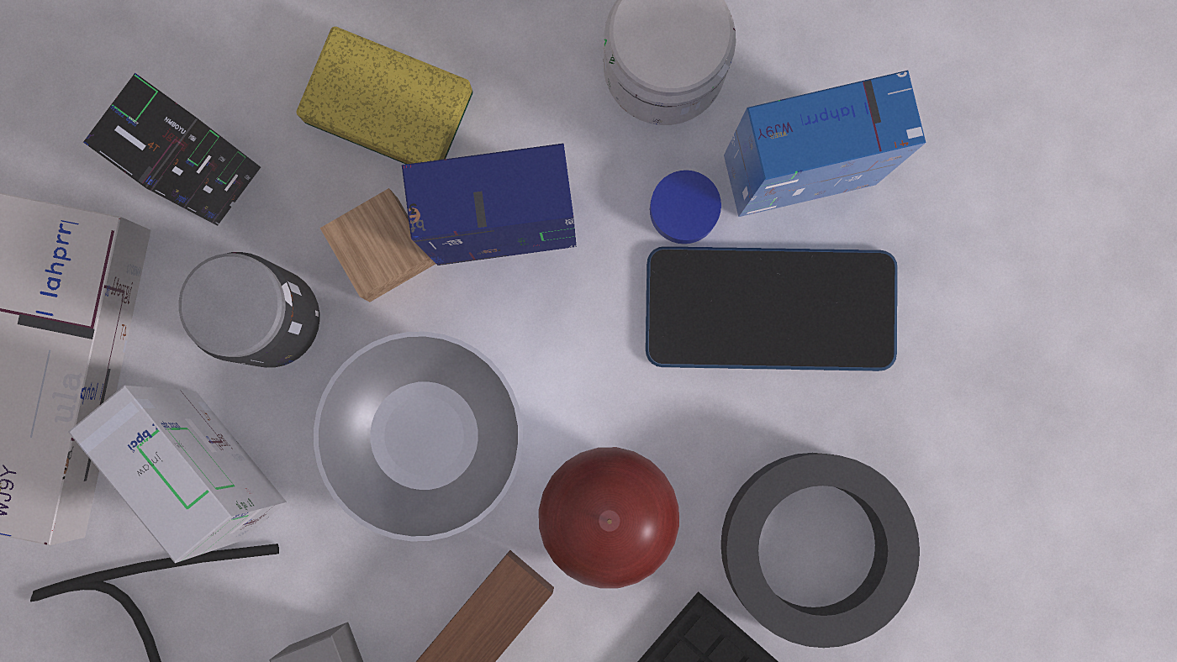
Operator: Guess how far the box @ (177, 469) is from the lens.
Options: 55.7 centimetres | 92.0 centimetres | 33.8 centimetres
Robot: 92.0 centimetres
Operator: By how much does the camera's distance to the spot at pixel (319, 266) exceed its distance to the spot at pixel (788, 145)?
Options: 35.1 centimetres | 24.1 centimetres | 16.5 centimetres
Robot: 16.5 centimetres
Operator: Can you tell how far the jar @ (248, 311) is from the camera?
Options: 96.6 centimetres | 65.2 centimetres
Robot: 96.6 centimetres
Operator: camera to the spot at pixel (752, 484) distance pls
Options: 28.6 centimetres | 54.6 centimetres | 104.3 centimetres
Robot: 104.3 centimetres
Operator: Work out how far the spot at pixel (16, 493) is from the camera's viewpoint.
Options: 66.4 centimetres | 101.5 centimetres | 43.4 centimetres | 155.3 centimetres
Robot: 101.5 centimetres
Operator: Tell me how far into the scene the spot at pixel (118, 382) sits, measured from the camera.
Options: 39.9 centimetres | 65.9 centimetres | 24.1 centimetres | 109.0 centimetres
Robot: 109.0 centimetres
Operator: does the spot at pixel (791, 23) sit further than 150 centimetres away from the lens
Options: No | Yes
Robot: No
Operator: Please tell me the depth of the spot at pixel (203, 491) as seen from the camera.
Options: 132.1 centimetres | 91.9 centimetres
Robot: 91.9 centimetres
